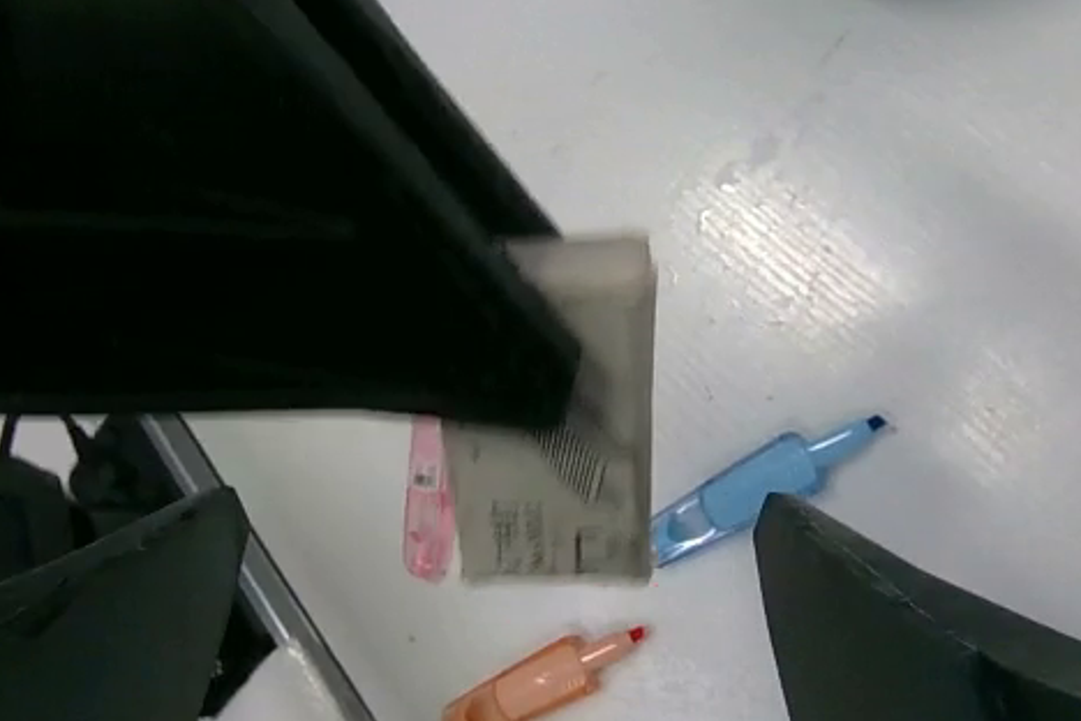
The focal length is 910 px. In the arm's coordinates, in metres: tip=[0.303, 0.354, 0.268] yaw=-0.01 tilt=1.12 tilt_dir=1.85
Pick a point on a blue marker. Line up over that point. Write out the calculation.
Blue marker: pixel (791, 465)
Spot straight below the gripper: (494, 511)
Error right in the image: about -0.012 m (measured in the arm's xy plane; from this camera angle, the point appears right of the landing spot)
Error up in the image: about 0.027 m
Image right, in the arm's axes = (cos(yaw), sin(yaw)) = (cos(-0.01), sin(-0.01)) = (1.000, -0.010)
Image up, in the arm's axes = (-sin(yaw), cos(yaw)) = (0.010, 1.000)
Move = error right * image right + error up * image up = -0.012 * (1.000, -0.010) + 0.027 * (0.010, 1.000) = (-0.012, 0.027) m
New position = tip + move = (0.303, 0.354) + (-0.012, 0.027) = (0.291, 0.381) m
Distance to move = sqrt((-0.012)^2 + 0.027^2) = 0.030 m
Lined up already (within 0.02 m)? 0.030 >= 0.02, so no
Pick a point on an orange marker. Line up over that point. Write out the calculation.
Orange marker: pixel (553, 678)
Spot straight below the gripper: (494, 511)
Error right in the image: about -0.122 m (measured in the arm's xy plane; from this camera angle, the point appears right of the landing spot)
Error up in the image: about -0.062 m
Image right, in the arm's axes = (cos(yaw), sin(yaw)) = (cos(-0.01), sin(-0.01)) = (1.000, -0.010)
Image up, in the arm's axes = (-sin(yaw), cos(yaw)) = (0.010, 1.000)
Move = error right * image right + error up * image up = -0.122 * (1.000, -0.010) + (-0.062) * (0.010, 1.000) = (-0.123, -0.061) m
New position = tip + move = (0.303, 0.354) + (-0.123, -0.061) = (0.180, 0.293) m
Distance to move = sqrt((-0.123)^2 + (-0.061)^2) = 0.137 m
Lined up already (within 0.02 m)? 0.137 >= 0.02, so no
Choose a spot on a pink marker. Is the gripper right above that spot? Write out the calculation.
Pink marker: pixel (430, 504)
Spot straight below the gripper: (494, 511)
Error right in the image: about -0.189 m
Error up in the image: about 0.016 m
Image right, in the arm's axes = (cos(yaw), sin(yaw)) = (cos(-0.01), sin(-0.01)) = (1.000, -0.010)
Image up, in the arm's axes = (-sin(yaw), cos(yaw)) = (0.010, 1.000)
Move = error right * image right + error up * image up = -0.189 * (1.000, -0.010) + 0.016 * (0.010, 1.000) = (-0.189, 0.018) m
New position = tip + move = (0.303, 0.354) + (-0.189, 0.018) = (0.114, 0.372) m
Distance to move = sqrt((-0.189)^2 + 0.018^2) = 0.190 m
Lined up (within 0.02 m)? 0.190 >= 0.02, so no
